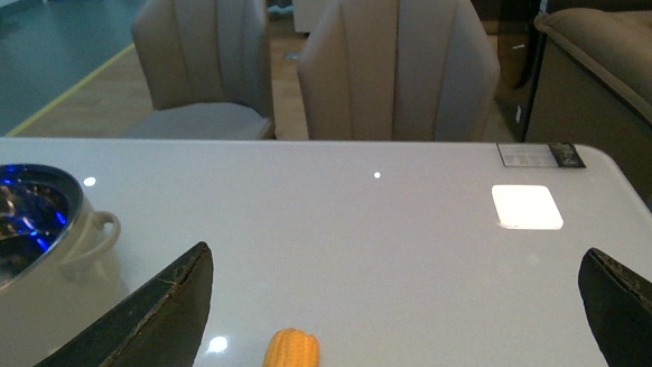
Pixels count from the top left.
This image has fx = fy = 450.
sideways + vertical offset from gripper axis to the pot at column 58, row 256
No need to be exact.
Move 28 cm left and 20 cm down.
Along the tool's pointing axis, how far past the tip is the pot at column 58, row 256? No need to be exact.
I'd say 22 cm.
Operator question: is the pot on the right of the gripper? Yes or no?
no
